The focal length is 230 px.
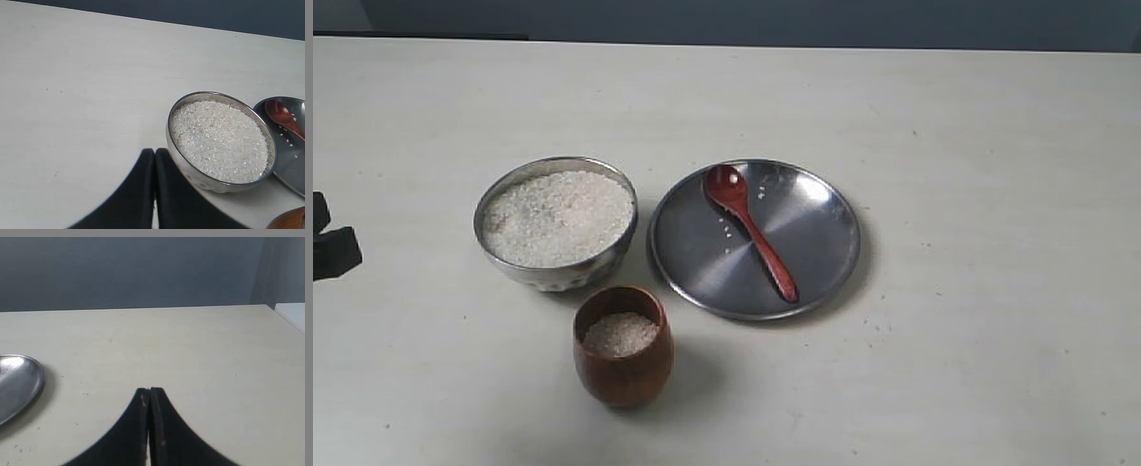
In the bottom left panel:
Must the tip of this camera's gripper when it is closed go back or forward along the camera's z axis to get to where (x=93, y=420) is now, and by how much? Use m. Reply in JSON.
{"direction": "forward", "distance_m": 0.222}

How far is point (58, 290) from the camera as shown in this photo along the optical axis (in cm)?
84.7

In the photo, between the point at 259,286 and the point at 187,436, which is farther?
the point at 259,286

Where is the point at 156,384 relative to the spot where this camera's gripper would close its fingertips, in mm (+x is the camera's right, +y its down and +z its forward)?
(10, 42, 285)

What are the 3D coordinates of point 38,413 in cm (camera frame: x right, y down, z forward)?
(-17.0, 10.8, 35.5)

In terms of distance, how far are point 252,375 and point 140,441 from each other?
399mm

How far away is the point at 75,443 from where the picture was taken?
31.0cm

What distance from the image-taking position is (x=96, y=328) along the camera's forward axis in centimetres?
58.3

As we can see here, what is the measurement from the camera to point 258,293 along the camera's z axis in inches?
36.06

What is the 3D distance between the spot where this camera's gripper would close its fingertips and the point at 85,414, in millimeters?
262

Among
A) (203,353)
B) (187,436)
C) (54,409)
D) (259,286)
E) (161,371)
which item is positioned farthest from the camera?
(259,286)

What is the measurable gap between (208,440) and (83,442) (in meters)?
0.16

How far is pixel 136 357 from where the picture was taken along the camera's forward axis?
0.48 meters

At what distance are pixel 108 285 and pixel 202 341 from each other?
467mm

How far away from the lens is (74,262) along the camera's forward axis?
0.80 m

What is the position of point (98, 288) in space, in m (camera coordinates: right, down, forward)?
(-0.193, -0.193, 0.851)

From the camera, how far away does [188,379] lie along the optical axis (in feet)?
1.37

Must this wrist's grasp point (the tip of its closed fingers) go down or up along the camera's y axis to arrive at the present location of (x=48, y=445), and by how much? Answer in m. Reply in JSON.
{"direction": "down", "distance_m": 0.103}

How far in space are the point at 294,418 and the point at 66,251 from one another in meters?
0.78

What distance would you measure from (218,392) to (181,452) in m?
0.34

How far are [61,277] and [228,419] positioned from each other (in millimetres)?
726

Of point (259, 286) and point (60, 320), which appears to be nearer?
point (60, 320)

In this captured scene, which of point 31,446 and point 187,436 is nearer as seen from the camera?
point 187,436

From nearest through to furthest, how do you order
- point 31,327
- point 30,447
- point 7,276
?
point 30,447
point 31,327
point 7,276

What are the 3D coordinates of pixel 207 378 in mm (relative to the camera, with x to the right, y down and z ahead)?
(99, 66, 418)

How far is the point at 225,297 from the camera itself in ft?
3.00

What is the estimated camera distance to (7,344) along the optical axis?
52.7cm
